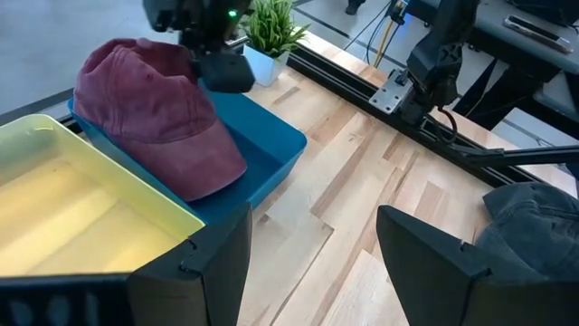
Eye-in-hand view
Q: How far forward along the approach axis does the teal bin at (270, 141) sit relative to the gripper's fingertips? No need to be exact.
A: roughly 13 inches
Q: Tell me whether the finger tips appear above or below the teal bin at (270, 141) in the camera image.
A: below
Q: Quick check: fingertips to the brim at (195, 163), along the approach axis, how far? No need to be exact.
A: roughly 9 inches
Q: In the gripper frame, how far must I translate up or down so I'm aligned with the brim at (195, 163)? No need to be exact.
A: down 2 inches
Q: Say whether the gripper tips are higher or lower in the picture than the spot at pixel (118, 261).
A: higher
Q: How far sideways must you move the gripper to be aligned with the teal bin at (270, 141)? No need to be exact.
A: left 2 inches
